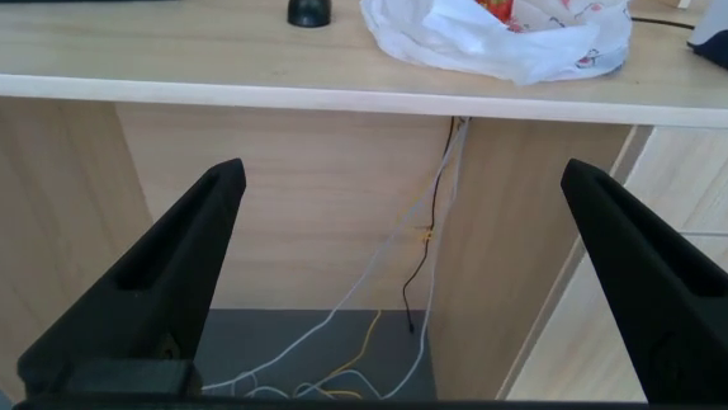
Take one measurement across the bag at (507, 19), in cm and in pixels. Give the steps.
Real size ≈ 27.6 cm
Endpoints: (365, 19), (629, 19)
Size in pixels = 629 − 365 = 264 px
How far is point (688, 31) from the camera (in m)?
0.565
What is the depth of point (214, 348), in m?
1.169
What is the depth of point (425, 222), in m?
1.060
